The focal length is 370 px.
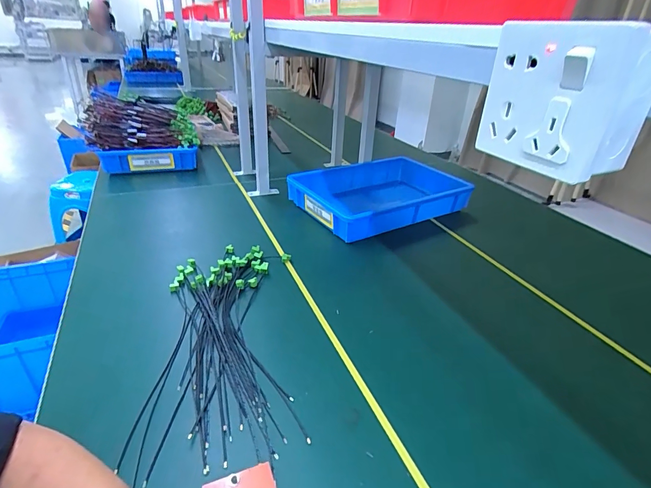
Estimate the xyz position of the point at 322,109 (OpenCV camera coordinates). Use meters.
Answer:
(-0.017, -0.763, 2.113)

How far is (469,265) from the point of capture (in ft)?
2.72

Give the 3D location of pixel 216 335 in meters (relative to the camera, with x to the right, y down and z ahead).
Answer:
(-0.166, 0.140, 0.567)

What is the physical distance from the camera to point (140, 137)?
1.03m

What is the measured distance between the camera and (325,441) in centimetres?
44.6

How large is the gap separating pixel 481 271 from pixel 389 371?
1.212 feet

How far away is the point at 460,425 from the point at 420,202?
20.59 inches

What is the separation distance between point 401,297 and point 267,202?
0.52 m

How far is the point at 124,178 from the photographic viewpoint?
1045mm

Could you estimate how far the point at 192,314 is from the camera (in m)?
0.61

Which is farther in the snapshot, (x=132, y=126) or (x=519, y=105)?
(x=132, y=126)

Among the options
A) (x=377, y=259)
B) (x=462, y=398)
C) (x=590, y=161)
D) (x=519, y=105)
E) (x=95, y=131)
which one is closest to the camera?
(x=590, y=161)

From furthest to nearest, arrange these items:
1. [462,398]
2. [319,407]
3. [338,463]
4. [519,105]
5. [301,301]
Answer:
1. [301,301]
2. [462,398]
3. [319,407]
4. [338,463]
5. [519,105]

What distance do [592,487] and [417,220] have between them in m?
0.61

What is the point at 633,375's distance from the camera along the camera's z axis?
600 millimetres

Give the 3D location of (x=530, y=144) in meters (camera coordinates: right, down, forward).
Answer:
(0.136, -0.066, 0.247)

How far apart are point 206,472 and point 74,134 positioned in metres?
2.04

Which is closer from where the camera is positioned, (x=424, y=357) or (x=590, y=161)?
(x=590, y=161)

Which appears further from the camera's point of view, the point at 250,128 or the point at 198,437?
the point at 250,128

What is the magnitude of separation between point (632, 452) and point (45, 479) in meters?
0.78

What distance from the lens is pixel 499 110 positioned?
0.27 m

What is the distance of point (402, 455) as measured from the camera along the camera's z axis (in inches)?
17.37

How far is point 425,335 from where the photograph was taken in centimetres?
61.5
